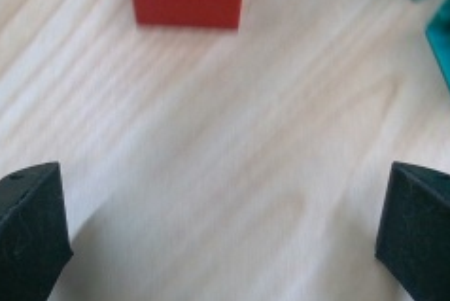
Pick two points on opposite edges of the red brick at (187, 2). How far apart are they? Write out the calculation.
Real size: about 3.0 cm
Opposite edges: (135, 2), (241, 2)
Size in pixels = 241 - 135 = 106 px
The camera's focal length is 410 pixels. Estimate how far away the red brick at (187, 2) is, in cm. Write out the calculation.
Depth = focal length * real size / size in pixels = 410 * 3.0 / 106 = 11.6 cm
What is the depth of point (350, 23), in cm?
12.7
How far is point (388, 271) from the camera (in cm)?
9.9
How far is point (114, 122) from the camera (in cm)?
11.5
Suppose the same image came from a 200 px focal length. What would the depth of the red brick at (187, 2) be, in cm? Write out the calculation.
Depth = focal length * real size / size in pixels = 200 * 3.0 / 106 = 5.7 cm
